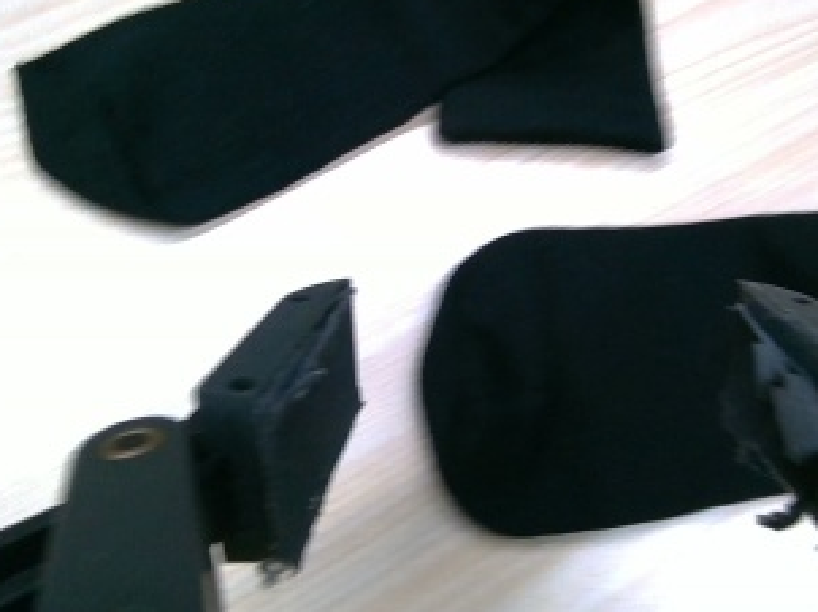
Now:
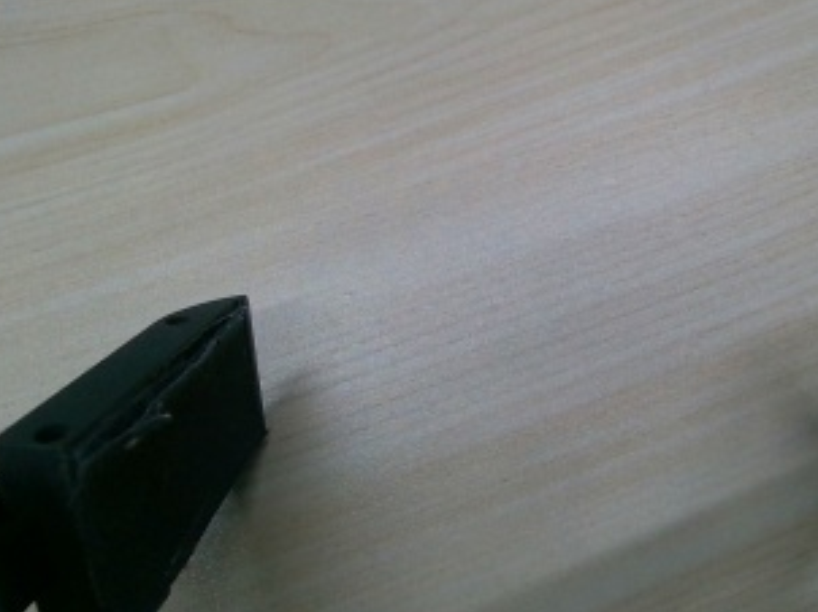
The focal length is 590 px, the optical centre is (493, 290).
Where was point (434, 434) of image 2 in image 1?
out of view
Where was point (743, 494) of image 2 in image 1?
out of view
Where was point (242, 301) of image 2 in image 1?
on the gripper
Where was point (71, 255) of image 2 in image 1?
out of view
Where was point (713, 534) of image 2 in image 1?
out of view
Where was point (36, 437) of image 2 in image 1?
on the gripper
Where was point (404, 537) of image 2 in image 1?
out of view
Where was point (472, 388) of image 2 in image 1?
out of view
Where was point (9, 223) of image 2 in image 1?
out of view
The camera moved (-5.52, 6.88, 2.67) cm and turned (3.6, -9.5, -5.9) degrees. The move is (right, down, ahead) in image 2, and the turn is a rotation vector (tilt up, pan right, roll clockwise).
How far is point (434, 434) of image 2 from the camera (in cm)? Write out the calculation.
In image 1: out of view, so can't triangulate
Depth by eye ≈ 9.7 cm
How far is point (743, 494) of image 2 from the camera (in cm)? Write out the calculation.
In image 1: out of view, so can't triangulate
Depth by eye ≈ 9.3 cm
